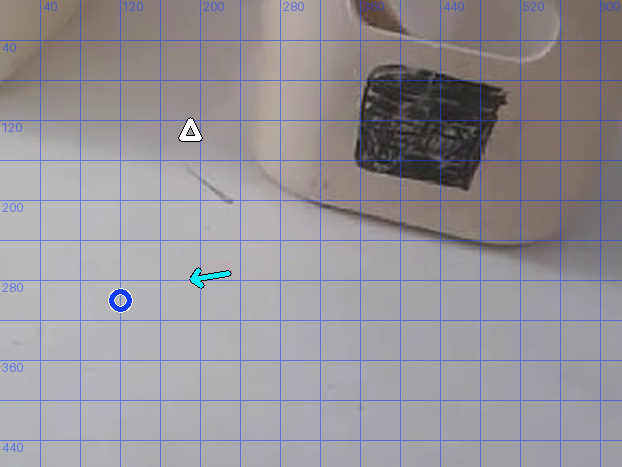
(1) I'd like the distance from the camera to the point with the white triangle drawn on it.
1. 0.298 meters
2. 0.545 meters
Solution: 2
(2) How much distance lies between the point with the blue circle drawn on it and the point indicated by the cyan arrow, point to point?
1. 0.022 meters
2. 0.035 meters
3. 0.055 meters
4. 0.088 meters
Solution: 2
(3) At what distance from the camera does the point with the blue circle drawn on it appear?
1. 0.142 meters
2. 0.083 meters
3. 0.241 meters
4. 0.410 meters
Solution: 4
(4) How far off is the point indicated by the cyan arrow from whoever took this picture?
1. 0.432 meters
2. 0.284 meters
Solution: 1
